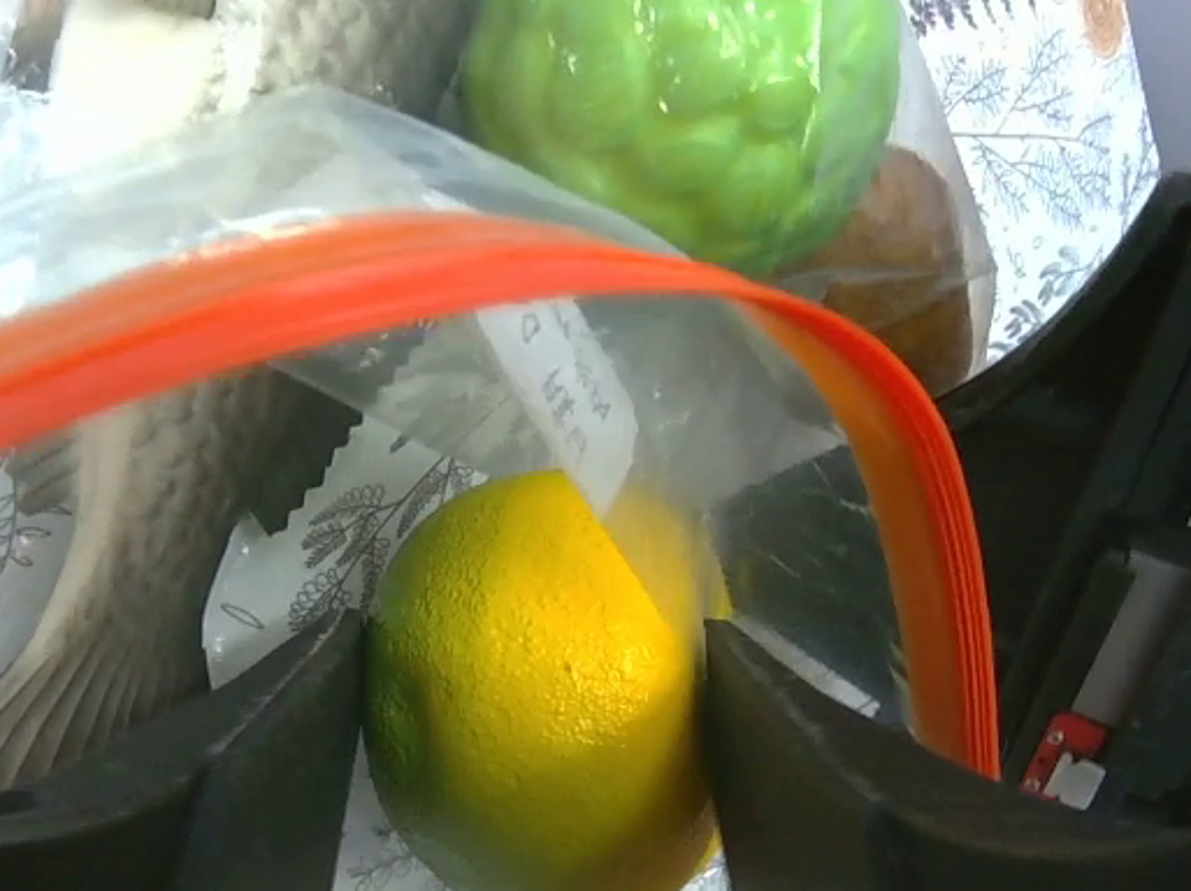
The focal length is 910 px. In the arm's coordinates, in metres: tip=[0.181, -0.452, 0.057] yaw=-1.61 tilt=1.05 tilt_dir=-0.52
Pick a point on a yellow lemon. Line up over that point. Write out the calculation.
Yellow lemon: pixel (537, 690)
Going straight down, the gripper lands at: (528, 640)
Offset right in the image ≈ -0.014 m
Offset up in the image ≈ -0.004 m
Image right, in the arm's axes = (cos(yaw), sin(yaw)) = (cos(-1.61), sin(-1.61)) = (-0.039, -0.999)
Image up, in the arm's axes = (-sin(yaw), cos(yaw)) = (0.999, -0.039)
Move = offset right × image right + offset up × image up = -0.014 × (-0.039, -0.999) + (-0.004) × (0.999, -0.039) = (-0.003, 0.014) m
Target = tip + move = (0.181, -0.452) + (-0.003, 0.014) = (0.178, -0.438) m
Distance to move = √((-0.003)² + 0.014²) = 0.014 m
Lined up already (within 0.02 m)? 0.014 < 0.02, so yes
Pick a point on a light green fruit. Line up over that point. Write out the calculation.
Light green fruit: pixel (683, 93)
Going straight down, the gripper lands at: (528, 640)
Offset right in the image ≈ 0.018 m
Offset up in the image ≈ 0.089 m
Image right, in the arm's axes = (cos(yaw), sin(yaw)) = (cos(-1.61), sin(-1.61)) = (-0.039, -0.999)
Image up, in the arm's axes = (-sin(yaw), cos(yaw)) = (0.999, -0.039)
Move = offset right × image right + offset up × image up = 0.018 × (-0.039, -0.999) + 0.089 × (0.999, -0.039) = (0.088, -0.021) m
Target = tip + move = (0.181, -0.452) + (0.088, -0.021) = (0.269, -0.473) m
Distance to move = √(0.088² + (-0.021)²) = 0.090 m
Lined up already (within 0.02 m)? 0.090 ≥ 0.02, so no
